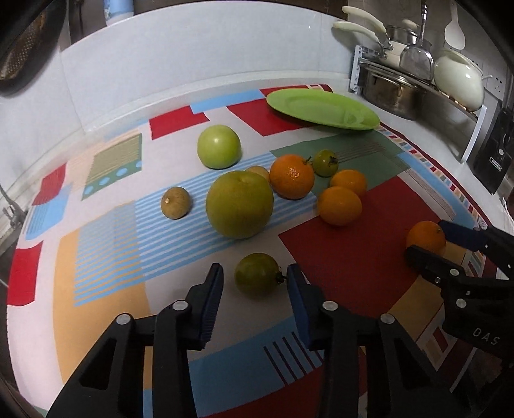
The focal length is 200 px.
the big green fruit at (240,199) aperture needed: 4.5 cm
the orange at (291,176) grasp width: 3.8 cm
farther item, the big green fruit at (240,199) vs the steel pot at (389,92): The steel pot
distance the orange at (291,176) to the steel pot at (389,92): 47.3 cm
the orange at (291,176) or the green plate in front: The orange
